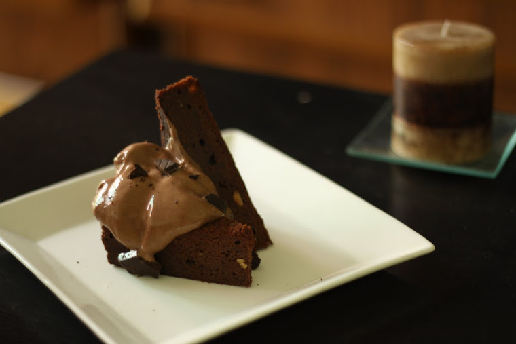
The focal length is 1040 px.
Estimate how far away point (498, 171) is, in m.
0.710
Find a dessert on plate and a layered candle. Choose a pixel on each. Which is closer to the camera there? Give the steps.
Dessert on plate: at (180, 199), depth ≈ 57.9 cm
Layered candle: at (443, 91), depth ≈ 70.1 cm
Compare the depths: 57.9 < 70.1
Answer: dessert on plate
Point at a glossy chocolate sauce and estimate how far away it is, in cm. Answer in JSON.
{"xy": [155, 196], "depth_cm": 58.2}
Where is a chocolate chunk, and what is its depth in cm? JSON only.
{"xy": [138, 264], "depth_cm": 58.2}
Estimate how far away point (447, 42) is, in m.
0.696
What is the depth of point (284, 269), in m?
0.597
